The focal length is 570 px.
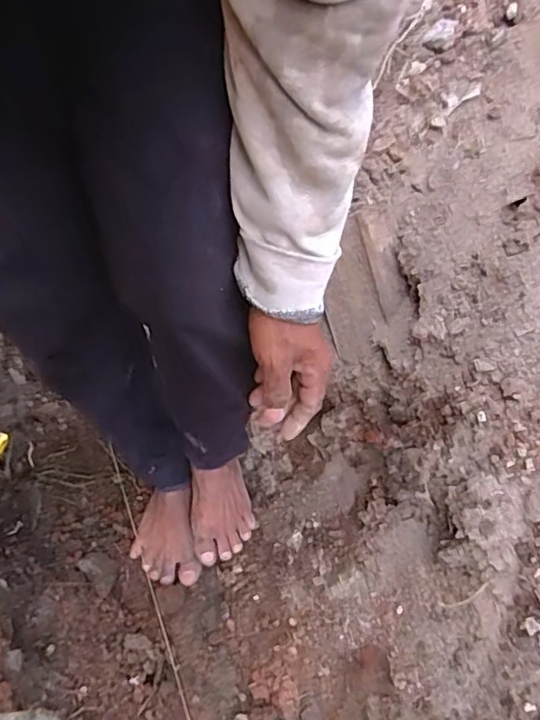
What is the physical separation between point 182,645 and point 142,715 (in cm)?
10.3

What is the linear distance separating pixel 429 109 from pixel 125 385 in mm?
478

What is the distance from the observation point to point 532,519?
0.569 m

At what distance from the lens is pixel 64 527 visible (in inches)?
32.91

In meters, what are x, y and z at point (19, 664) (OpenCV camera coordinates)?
(-0.286, 0.353, 0.639)

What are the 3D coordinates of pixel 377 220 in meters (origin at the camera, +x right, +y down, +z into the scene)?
(0.132, -0.163, 0.697)

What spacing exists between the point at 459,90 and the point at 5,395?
2.720 ft

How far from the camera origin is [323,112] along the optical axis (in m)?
0.382

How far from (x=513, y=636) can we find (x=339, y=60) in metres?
0.579

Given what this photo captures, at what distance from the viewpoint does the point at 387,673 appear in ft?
2.113

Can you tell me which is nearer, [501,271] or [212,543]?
[501,271]

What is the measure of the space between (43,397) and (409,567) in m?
0.683

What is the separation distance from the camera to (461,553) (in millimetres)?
603

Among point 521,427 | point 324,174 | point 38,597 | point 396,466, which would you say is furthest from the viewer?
point 38,597

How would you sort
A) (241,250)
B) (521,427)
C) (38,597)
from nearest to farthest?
(241,250) → (521,427) → (38,597)

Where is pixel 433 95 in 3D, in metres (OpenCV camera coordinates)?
(0.189, -0.296, 0.669)

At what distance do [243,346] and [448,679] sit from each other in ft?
1.498

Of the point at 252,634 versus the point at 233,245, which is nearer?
the point at 233,245

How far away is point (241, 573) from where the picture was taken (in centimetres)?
81.9

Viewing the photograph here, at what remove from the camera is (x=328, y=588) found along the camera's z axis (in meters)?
0.731

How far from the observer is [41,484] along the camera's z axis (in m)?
0.868

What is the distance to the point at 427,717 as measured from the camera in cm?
61.1
